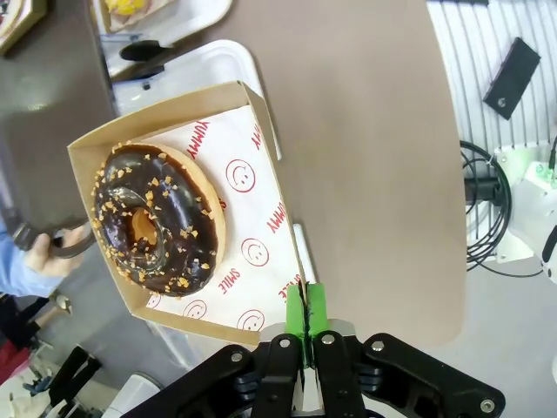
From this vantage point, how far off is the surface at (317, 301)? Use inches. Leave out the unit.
5.2
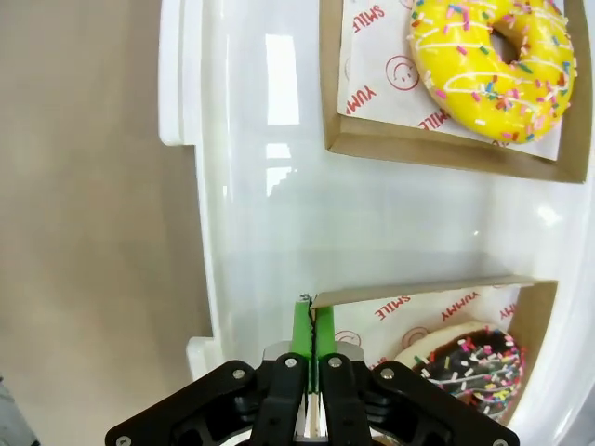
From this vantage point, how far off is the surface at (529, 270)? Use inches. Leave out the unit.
7.0
